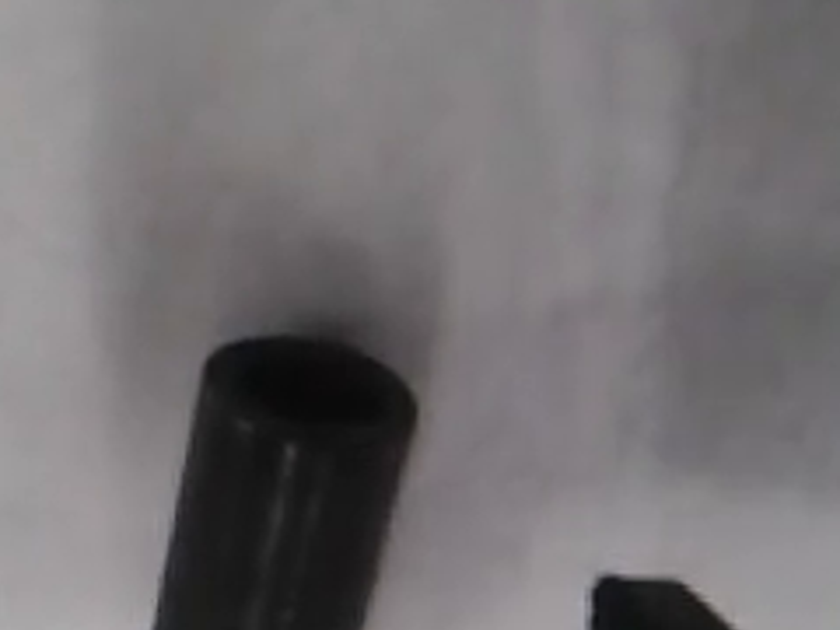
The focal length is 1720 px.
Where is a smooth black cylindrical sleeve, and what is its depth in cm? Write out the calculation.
Position in the image: (271, 554)
Opposite edges: (169, 533), (374, 579)
Size in pixels = √((374 - 169)² + (579 - 533)²) = 210 px
Physical size ≈ 1.7 cm
Depth = focal length × physical size / size in pixels = 1720 × 1.7 / 210 = 13.9 cm
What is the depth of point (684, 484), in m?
0.15
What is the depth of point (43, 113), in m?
0.15
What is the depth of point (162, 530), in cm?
16.4
